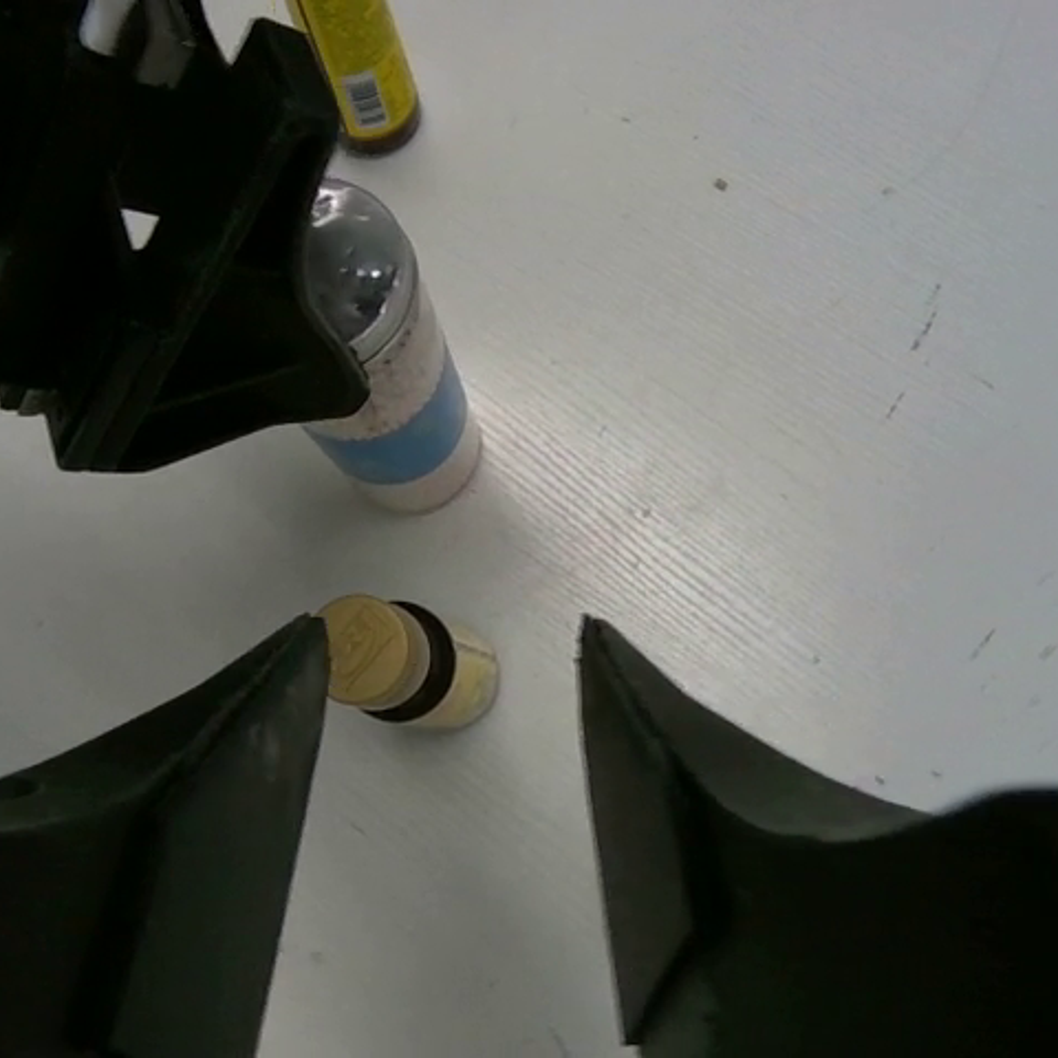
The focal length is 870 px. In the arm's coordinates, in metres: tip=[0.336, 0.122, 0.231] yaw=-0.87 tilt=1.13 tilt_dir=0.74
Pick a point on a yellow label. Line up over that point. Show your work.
Yellow label: pixel (358, 42)
Spot straight below the gripper: (523, 705)
Offset right in the picture ≈ -0.062 m
Offset up in the picture ≈ 0.262 m
Picture right, in the arm's axes = (cos(yaw), sin(yaw)) = (cos(-0.87), sin(-0.87)) = (0.645, -0.764)
Picture up, in the arm's axes = (-sin(yaw), cos(yaw)) = (0.764, 0.645)
Move = offset right * picture right + offset up * picture up = -0.062 * (0.645, -0.764) + 0.262 * (0.764, 0.645) = (0.160, 0.216) m
Target = tip + move = (0.336, 0.122) + (0.160, 0.216) = (0.496, 0.338) m
Length of the move = sqrt(0.160^2 + 0.216^2) = 0.269 m
Lined up already (within 0.02 m)? 0.269 >= 0.02, so no
